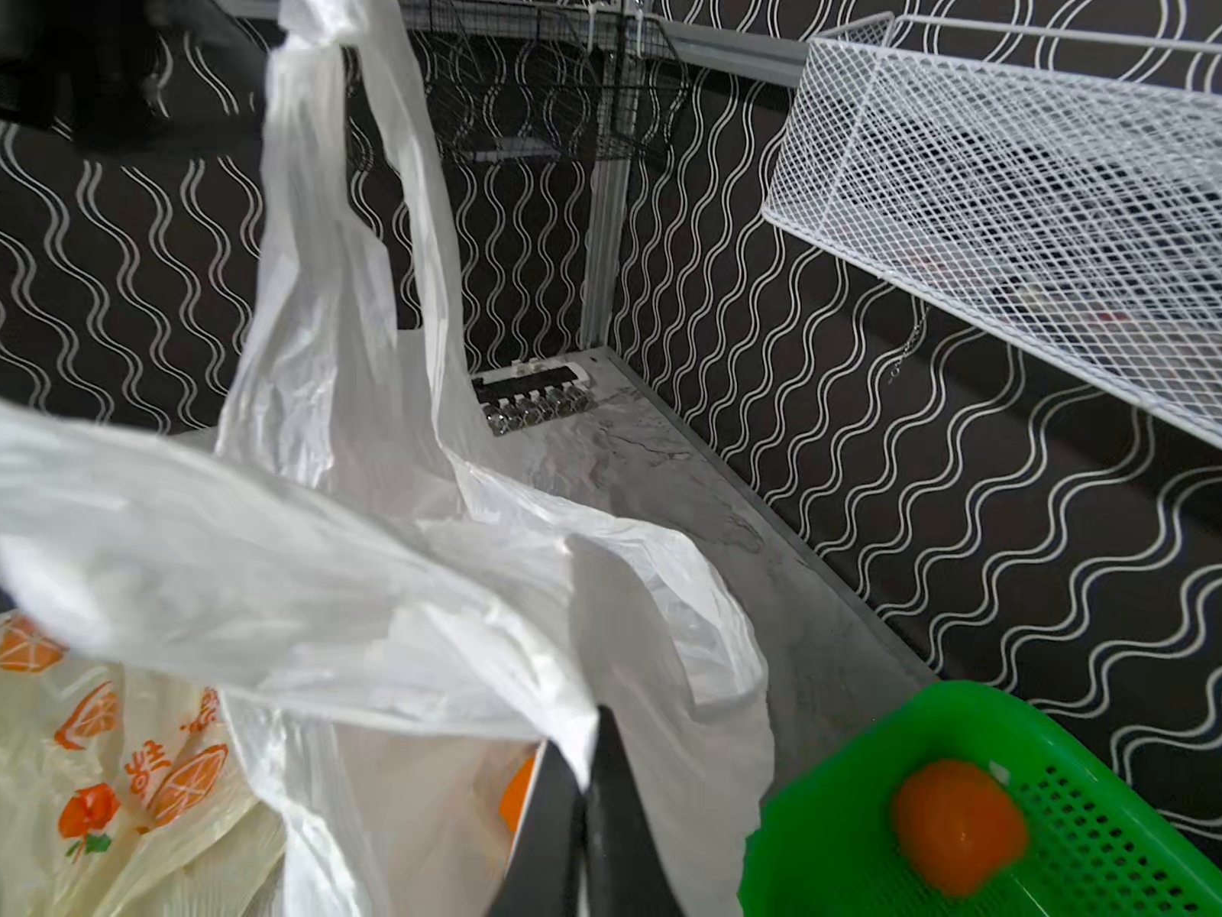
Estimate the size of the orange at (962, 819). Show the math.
Actual size ≈ 7.4 cm
Opposite edges: (908, 860), (1003, 789)
Size in the image = √((1003 − 908)² + (860 − 789)²) = 119 px
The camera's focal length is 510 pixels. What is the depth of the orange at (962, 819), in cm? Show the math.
Depth = focal length × actual size / size in the image = 510 × 7.4 / 119 = 31.7 cm
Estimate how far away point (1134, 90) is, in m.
0.211
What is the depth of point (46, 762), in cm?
32.9
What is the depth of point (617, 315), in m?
0.841
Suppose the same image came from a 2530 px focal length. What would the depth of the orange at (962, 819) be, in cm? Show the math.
Depth = focal length × actual size / size in the image = 2530 × 7.4 / 119 = 157.3 cm
